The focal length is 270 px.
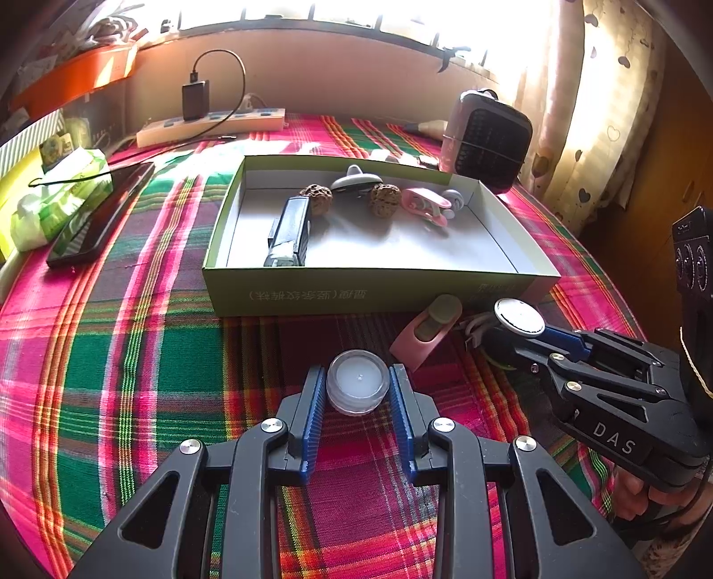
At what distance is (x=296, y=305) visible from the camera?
0.459 feet

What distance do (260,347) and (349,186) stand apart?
14.4 centimetres

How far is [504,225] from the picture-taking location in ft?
0.75

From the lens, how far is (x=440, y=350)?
0.15 meters

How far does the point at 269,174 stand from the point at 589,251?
109.1 cm

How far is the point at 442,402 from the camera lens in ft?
0.43

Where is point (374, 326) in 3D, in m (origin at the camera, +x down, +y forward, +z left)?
(0.013, 0.155, -0.011)

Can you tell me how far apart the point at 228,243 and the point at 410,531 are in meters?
0.19

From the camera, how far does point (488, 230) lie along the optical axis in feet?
0.83

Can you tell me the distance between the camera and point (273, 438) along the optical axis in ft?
0.24

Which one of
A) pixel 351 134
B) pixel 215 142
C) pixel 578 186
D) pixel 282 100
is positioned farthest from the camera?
pixel 578 186

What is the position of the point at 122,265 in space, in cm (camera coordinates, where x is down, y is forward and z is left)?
(-2.7, 14.4, 16.9)

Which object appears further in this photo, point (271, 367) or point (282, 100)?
point (282, 100)

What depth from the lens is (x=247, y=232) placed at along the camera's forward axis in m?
0.18

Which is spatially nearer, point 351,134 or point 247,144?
point 247,144

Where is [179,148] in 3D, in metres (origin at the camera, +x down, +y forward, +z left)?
(-0.217, 0.282, 0.249)

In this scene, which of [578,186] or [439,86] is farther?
[578,186]

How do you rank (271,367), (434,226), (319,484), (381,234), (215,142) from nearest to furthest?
1. (319,484)
2. (271,367)
3. (381,234)
4. (434,226)
5. (215,142)

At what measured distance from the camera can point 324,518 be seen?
0.287 ft

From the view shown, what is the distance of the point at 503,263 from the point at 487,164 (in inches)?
6.36

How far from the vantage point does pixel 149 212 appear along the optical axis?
185 millimetres

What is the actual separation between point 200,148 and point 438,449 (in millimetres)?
401

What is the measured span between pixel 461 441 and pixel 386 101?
0.64m
